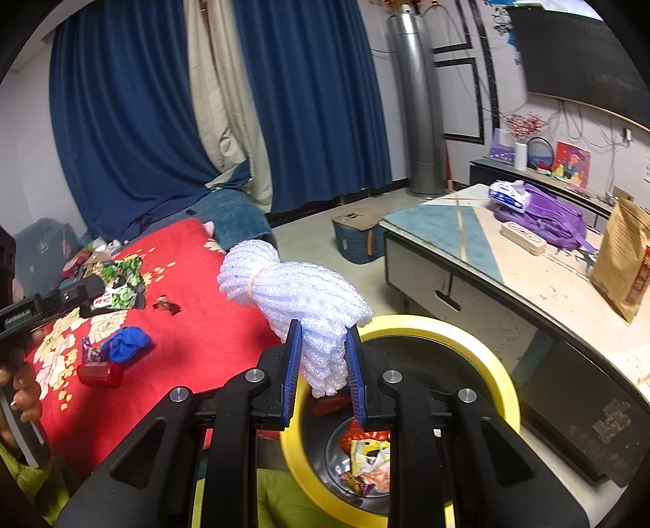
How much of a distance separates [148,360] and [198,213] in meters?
1.120

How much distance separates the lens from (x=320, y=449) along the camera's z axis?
372mm

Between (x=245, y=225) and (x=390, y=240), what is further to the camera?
(x=245, y=225)

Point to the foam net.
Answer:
(293,293)

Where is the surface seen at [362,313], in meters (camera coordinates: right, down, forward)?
(0.018, 0.021, 0.109)

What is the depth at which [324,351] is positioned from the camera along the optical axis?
0.106m

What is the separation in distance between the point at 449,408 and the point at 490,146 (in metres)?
2.323

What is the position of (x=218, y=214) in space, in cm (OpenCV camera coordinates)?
(-48.6, -24.4, 107.2)

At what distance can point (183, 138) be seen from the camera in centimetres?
137.1

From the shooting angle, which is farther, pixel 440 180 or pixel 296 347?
pixel 440 180

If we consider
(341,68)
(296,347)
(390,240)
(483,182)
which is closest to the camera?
(296,347)

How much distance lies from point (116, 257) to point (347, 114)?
193.4cm

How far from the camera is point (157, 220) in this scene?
1.351 meters

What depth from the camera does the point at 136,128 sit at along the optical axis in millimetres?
1177

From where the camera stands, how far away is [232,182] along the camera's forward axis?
4.996 ft

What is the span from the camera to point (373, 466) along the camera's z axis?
299 millimetres

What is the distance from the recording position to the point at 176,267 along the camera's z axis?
45.3 centimetres

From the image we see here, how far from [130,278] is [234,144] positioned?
64.81 inches

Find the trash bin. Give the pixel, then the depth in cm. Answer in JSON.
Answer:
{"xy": [479, 353], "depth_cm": 25.9}
